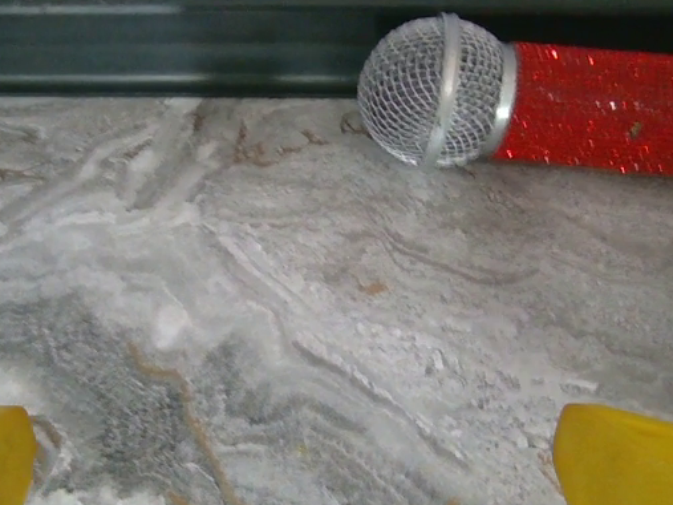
Input: Which side of the red microphone at (596,108) do I nudge, left or right, so it ends up farther from the middle of the image?
Output: left
Input: With respect to the red microphone at (596,108), does a rightward slide of the gripper in the camera image move it toward it or away from it?
Output: toward it
